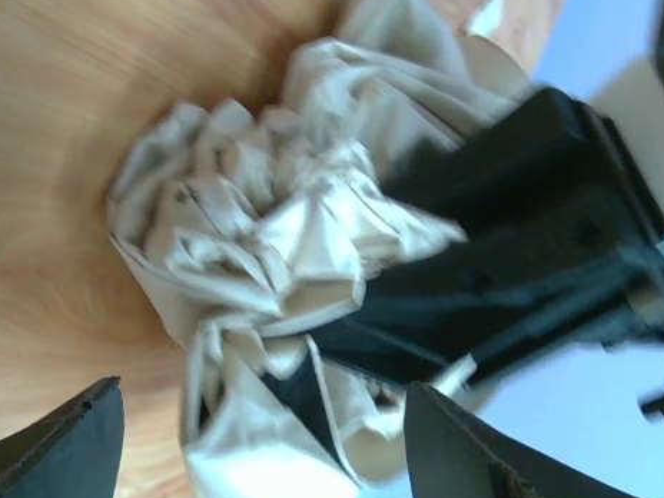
How much further along its pointing direction must the tool tip go to reach the level of the fabric near (259, 225), in inches?
1.8 inches.

